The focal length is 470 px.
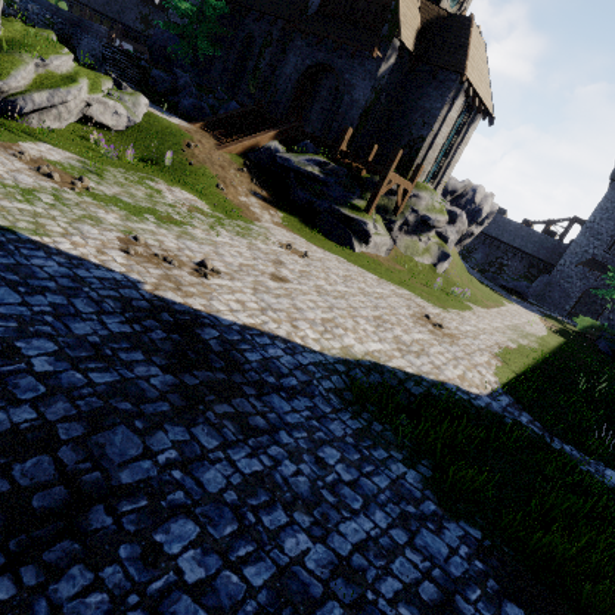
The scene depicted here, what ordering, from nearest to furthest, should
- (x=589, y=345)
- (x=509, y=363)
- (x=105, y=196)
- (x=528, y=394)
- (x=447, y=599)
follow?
1. (x=447, y=599)
2. (x=105, y=196)
3. (x=528, y=394)
4. (x=509, y=363)
5. (x=589, y=345)

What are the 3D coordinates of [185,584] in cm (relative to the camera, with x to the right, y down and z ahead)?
(-101, 230, 365)

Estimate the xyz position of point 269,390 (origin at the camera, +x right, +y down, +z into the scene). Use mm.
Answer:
(-602, 1295, 7138)

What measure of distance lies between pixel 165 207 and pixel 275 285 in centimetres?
499

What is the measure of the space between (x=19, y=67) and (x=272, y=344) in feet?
47.6

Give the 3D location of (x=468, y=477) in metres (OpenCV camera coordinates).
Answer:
(2.56, 2.74, 7.49)

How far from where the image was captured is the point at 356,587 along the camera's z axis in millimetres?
4478

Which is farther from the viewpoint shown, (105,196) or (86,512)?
(105,196)

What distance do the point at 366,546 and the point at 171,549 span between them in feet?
7.50

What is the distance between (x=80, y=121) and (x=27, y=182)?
10.4 m

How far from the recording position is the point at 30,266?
6.78m

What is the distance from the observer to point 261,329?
8.73 meters

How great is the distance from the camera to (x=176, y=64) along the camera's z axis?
33.7m

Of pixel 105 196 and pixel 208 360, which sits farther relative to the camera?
pixel 105 196

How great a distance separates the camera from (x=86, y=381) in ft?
16.7

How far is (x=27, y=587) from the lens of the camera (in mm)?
3091

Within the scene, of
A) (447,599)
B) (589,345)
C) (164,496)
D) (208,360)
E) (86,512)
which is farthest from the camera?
(589,345)

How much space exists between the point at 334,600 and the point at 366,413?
13.7ft

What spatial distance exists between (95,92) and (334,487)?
751 inches

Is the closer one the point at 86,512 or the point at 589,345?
the point at 86,512

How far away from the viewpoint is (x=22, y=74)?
16.0 meters

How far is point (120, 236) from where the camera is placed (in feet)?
32.3

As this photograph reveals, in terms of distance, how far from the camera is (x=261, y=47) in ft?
111
